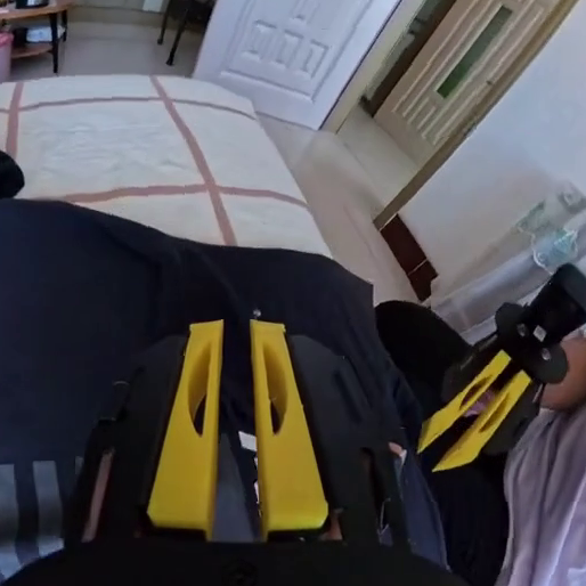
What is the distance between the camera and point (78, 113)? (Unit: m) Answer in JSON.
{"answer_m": 0.280}
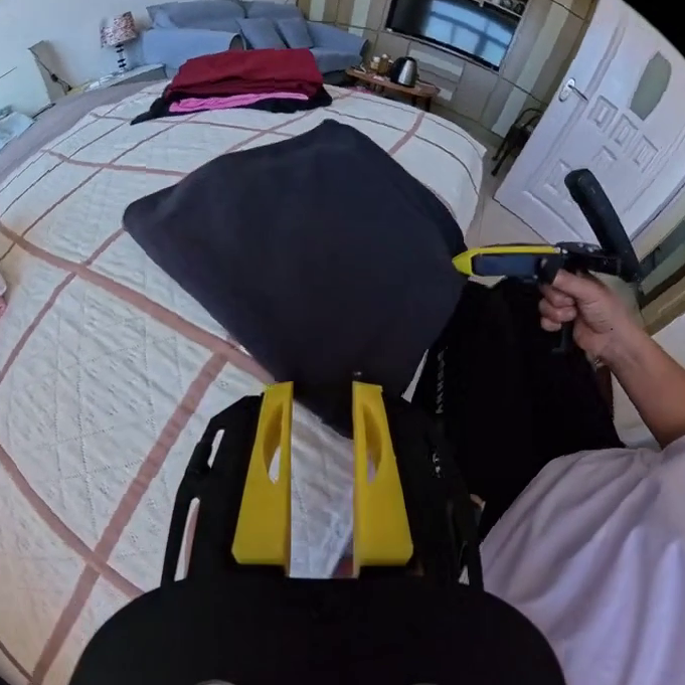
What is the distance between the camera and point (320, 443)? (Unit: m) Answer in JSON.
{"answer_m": 0.184}
